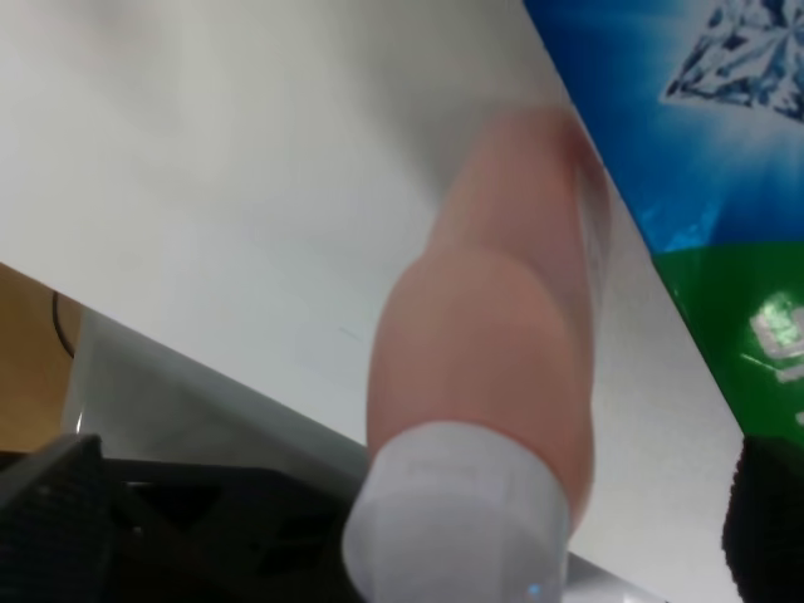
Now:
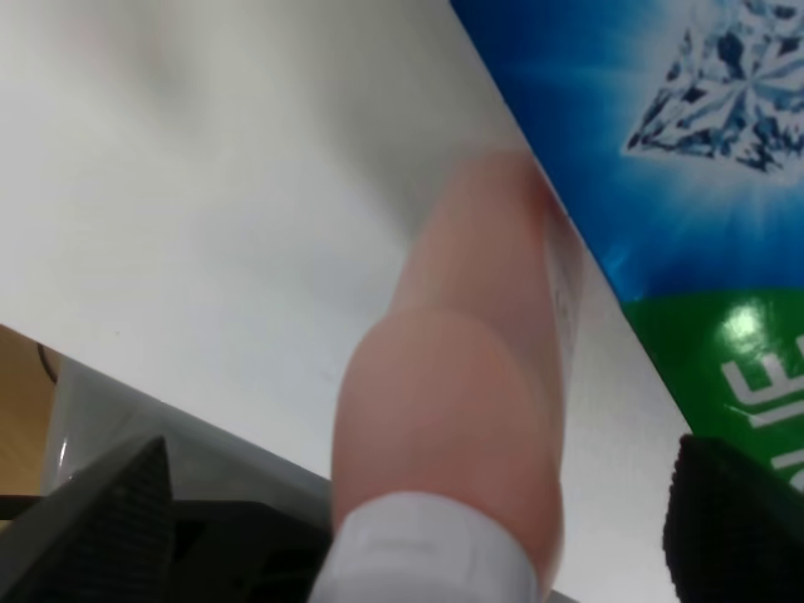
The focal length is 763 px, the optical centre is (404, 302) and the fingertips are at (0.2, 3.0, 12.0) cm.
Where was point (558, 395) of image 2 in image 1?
[588, 338]
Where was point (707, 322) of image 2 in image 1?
[740, 274]
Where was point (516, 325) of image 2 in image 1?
[550, 267]
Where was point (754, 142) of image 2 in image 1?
[793, 91]
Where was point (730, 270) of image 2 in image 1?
[764, 223]
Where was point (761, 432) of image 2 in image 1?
[787, 388]
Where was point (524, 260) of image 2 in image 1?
[557, 208]
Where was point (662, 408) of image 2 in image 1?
[693, 372]
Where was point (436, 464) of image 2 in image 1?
[473, 394]
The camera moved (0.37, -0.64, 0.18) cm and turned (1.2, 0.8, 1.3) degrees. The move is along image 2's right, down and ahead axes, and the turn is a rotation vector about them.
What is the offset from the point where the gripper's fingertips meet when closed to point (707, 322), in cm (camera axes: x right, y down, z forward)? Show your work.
In image 1: (740, 274)
Lens distortion: small
With the camera's turn undone = (740, 274) rotated by (-1.2, -0.8, -1.3) degrees = (727, 283)
Shift in y = 283 − 322 = -39 px
Pixels from centre = 283 − 302 = -19 px
Depth = (focal length × move down − pixels from centre × move ahead) ÷ shift = (763 × (-0.64) − (-19) × 0.18) ÷ (-39) = (-488.32 − (-3.42)) ÷ (-39) = -484.9 ÷ (-39) = 12.4 cm
Right of the camera = (x − centre x) × depth ÷ focal length = (707 − 404) × 12.4 ÷ 763 = 4.9 cm
Down from the camera = (y − centre y) × depth ÷ focal length = (322 − 302) × 12.4 ÷ 763 = 0.3 cm
From the fingertips = (right, down, depth) − fingertips = (4.9, 0.3, 12.4) − (0.2, 3.0, 12.0) = (4.7, -2.7, 0.4) cm
Would the fingertips close on that exact spot? no
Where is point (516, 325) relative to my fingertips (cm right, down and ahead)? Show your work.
In image 1: (550, 267)
Lens distortion: small
With the camera's turn undone = (550, 267) rotated by (-1.2, -0.8, -1.3) degrees = (538, 280)
Shift in y = 280 − 325 = -45 px
Pixels from centre = 280 − 302 = -22 px
Depth = (focal length × move down − pixels from centre × move ahead) ÷ shift = (763 × (-0.64) − (-22) × 0.18) ÷ (-45) = (-488.32 − (-3.96)) ÷ (-45) = -484.36 ÷ (-45) = 10.8 cm
Right of the camera = (x − centre x) × depth ÷ focal length = (516 − 404) × 10.8 ÷ 763 = 1.6 cm
Down from the camera = (y − centre y) × depth ÷ focal length = (325 − 302) × 10.8 ÷ 763 = 0.3 cm
From the fingertips = (right, down, depth) − fingertips = (1.6, 0.3, 10.8) − (0.2, 3.0, 12.0) = (1.4, -2.7, -1.2) cm
Would the fingertips close on that exact spot? no
